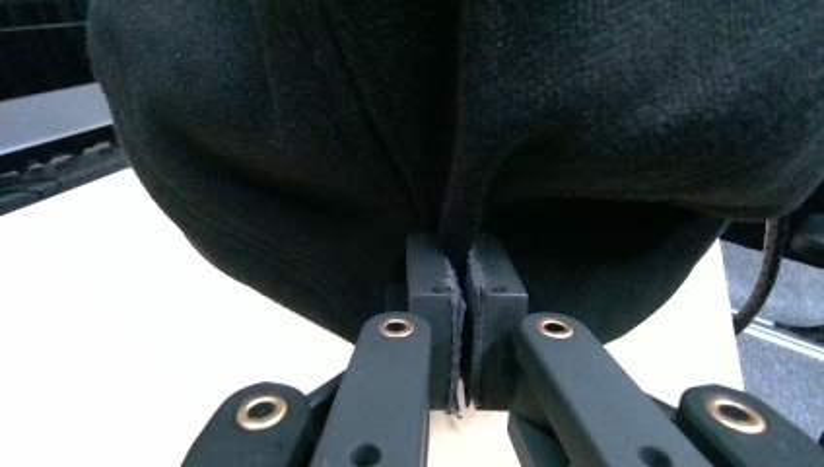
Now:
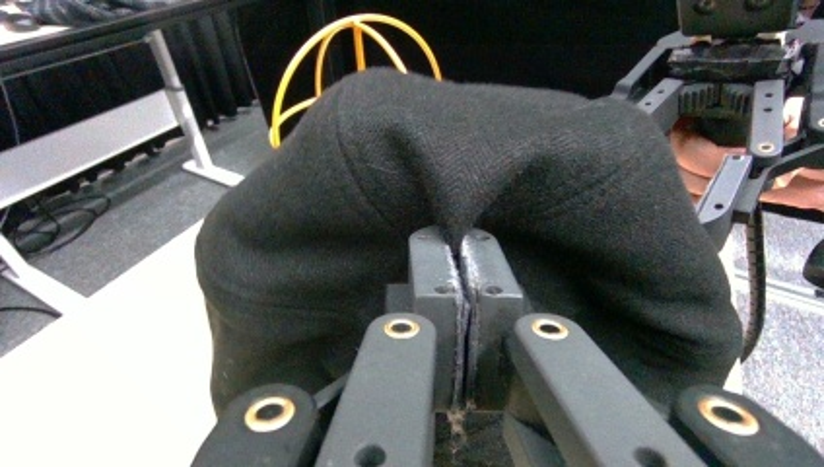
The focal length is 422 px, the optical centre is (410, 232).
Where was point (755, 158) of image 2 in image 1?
out of view
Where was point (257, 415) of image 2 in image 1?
on the gripper
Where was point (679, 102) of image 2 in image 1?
out of view
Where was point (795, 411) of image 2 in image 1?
hidden
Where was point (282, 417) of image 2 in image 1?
on the gripper
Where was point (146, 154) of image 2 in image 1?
[109, 143]
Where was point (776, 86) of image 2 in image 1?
out of view
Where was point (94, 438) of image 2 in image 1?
out of view
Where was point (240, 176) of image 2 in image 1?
hidden
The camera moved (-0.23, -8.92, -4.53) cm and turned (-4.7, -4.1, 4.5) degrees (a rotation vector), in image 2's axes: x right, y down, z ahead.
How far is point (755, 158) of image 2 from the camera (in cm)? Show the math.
Same point in image 1: out of view, so can't triangulate
Estimated depth ≈ 16.5 cm
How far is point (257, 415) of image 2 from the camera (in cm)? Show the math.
Same point in image 1: it moves with the camera, so can't triangulate
Estimated depth ≈ 5.7 cm
